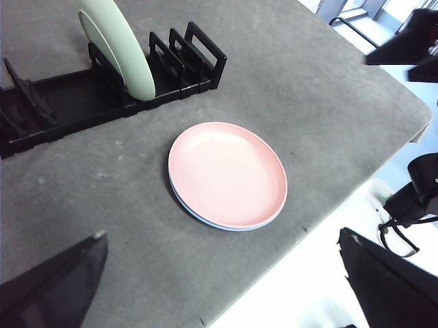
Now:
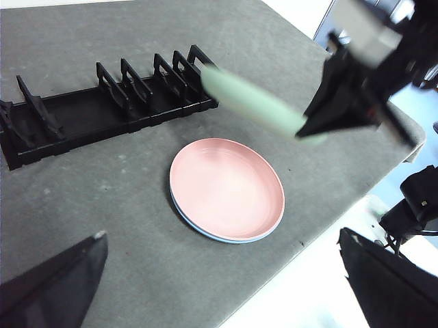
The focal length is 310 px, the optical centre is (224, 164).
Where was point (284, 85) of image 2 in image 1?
[286, 64]
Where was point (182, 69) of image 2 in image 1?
[179, 48]
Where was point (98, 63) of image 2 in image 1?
[90, 44]
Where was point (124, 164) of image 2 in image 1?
[120, 150]
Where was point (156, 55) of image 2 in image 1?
[151, 33]
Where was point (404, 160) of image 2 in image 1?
[410, 141]
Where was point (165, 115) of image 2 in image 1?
[162, 98]
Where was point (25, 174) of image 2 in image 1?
[18, 163]
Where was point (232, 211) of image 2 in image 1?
[233, 197]
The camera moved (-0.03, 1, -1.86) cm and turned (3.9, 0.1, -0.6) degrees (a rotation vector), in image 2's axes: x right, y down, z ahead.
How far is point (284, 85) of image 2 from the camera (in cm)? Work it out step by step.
In image 1: (286, 64)
Lens distortion: small
Without the rotation = (286, 64) rotated by (-3.9, -0.1, 0.6) degrees = (285, 87)
Parallax in y = 87 − 85 = 2 px, too small to triangulate
Depth by eye ≈ 82.9 cm
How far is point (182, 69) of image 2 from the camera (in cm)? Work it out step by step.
In image 1: (179, 48)
Lens distortion: small
Without the rotation = (179, 48) rotated by (-3.9, -0.1, 0.6) degrees = (181, 71)
Parallax in y = 71 − 69 = 2 px, too small to triangulate
Depth by eye ≈ 68.9 cm
